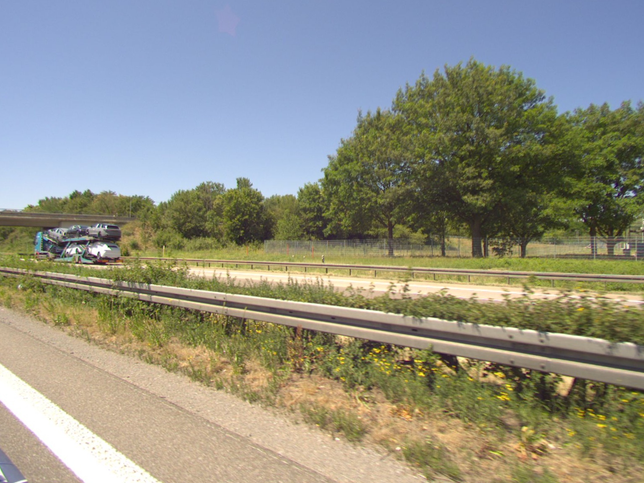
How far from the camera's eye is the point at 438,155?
3408 centimetres

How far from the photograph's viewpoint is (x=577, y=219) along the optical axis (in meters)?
30.9

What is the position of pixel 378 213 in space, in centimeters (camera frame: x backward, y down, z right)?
(-4734, -303, 635)

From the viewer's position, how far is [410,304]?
11882mm

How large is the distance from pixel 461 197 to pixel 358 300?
95.0 feet

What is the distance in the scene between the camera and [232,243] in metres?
76.7

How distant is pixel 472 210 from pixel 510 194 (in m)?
2.99

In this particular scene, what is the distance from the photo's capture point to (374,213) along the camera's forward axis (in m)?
50.0

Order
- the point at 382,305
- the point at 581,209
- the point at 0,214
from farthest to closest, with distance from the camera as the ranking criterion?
the point at 0,214 → the point at 581,209 → the point at 382,305

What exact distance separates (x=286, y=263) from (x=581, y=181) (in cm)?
2675

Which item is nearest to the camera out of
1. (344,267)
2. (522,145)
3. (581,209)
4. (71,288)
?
(71,288)

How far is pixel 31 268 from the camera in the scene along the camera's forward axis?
11670mm

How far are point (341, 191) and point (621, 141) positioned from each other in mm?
26227

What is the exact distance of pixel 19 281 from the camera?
11.8 metres

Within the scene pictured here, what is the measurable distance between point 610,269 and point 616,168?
26236 mm

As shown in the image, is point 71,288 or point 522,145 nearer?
point 71,288

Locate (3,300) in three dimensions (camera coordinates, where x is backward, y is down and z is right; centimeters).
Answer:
(-1086, 151, -835)

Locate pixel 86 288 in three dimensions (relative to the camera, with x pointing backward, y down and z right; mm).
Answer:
(-9121, 1006, -5162)

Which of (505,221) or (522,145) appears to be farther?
(505,221)

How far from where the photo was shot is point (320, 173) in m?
44.7

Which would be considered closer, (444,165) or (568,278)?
(568,278)

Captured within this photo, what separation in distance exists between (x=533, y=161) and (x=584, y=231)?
21885mm

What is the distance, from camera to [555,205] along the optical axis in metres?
31.4
